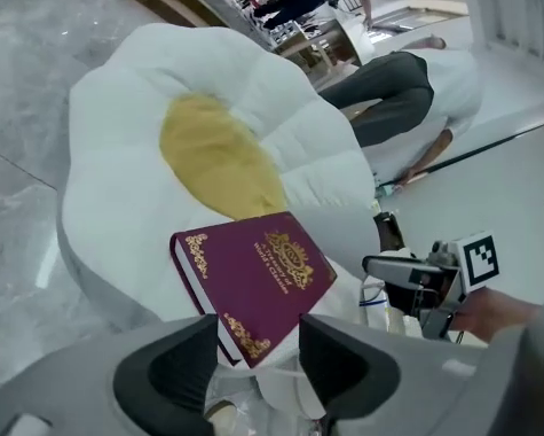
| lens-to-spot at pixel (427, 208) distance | 97.5 cm. |
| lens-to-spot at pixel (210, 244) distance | 18.4 cm. |
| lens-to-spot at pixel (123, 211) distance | 18.0 cm. |
